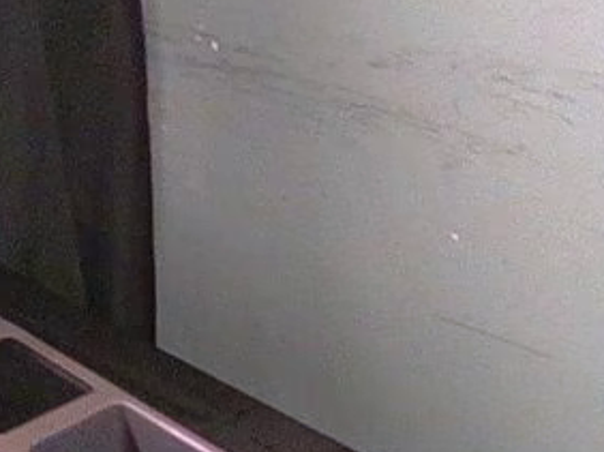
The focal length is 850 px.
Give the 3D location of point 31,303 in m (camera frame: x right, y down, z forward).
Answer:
(-0.240, 0.068, 0.735)

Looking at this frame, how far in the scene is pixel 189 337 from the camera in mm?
1109

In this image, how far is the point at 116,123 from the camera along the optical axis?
1006 mm

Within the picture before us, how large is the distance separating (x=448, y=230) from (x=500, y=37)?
0.190m

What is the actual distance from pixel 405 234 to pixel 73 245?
453 millimetres

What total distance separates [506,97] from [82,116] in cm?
51.3

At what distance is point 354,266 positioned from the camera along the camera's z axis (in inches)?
35.59

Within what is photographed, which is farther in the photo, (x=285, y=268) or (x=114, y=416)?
(x=285, y=268)

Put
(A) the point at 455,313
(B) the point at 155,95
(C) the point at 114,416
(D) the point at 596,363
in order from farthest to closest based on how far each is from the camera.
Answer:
(B) the point at 155,95 → (A) the point at 455,313 → (D) the point at 596,363 → (C) the point at 114,416

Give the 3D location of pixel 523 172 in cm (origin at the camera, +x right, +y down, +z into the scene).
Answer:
(19.5, -4.8, 75.9)

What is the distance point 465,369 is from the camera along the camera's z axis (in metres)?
0.853

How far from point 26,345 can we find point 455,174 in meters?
0.523

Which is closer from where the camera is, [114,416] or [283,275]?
[114,416]

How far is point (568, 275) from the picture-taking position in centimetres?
76.0

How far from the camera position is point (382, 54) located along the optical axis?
0.814m

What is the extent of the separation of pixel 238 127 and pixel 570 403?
45.0cm

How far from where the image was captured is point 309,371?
0.988 meters

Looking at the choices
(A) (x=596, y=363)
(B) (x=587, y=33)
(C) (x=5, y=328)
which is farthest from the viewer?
(A) (x=596, y=363)

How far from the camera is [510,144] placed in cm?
75.9

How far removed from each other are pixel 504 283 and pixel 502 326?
1.74 inches

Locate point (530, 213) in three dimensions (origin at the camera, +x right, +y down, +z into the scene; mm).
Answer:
(202, -12, 765)

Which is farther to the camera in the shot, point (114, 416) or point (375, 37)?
point (375, 37)

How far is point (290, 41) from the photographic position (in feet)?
2.877
